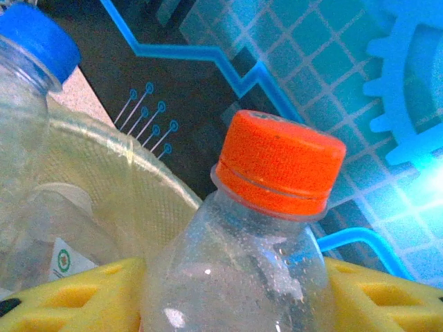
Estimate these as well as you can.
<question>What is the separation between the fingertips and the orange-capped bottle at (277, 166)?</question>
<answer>The distance separating the orange-capped bottle at (277, 166) from the fingertips is 45 mm.</answer>
